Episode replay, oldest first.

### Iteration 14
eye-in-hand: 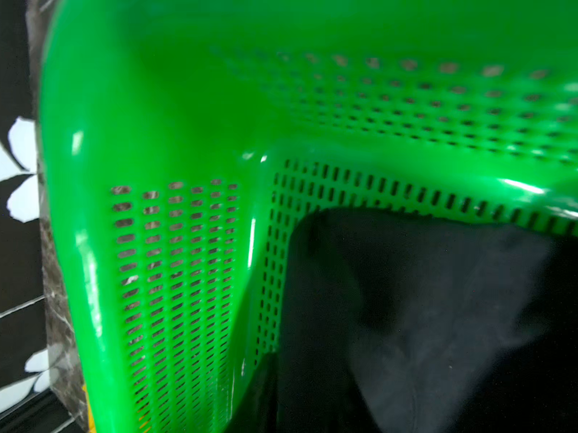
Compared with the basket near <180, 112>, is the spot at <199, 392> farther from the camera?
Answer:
yes

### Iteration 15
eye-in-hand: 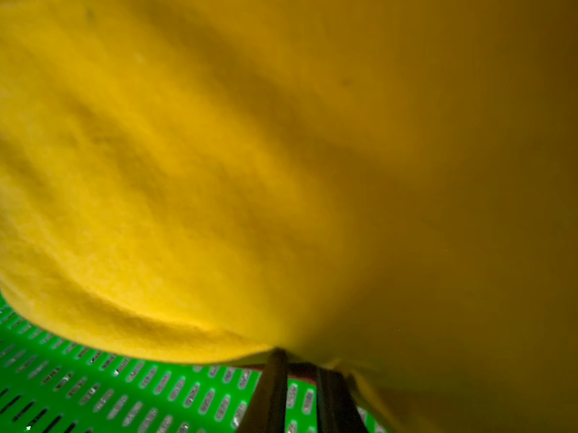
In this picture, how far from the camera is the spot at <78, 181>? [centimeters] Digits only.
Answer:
6.4
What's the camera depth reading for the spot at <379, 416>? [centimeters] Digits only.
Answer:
8.5
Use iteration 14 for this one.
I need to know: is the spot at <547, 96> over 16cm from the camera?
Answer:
no
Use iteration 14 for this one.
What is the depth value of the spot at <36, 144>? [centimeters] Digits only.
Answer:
31.1
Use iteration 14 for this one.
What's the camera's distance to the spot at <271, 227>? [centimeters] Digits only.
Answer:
16.9
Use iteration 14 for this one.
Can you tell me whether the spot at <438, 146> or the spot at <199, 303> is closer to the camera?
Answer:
spot at <438, 146>
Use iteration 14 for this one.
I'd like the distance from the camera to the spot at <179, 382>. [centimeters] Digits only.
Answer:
16.9
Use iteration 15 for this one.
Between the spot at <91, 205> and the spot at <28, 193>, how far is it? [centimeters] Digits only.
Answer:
2.1
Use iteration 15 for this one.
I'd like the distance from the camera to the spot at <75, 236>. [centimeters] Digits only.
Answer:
6.9
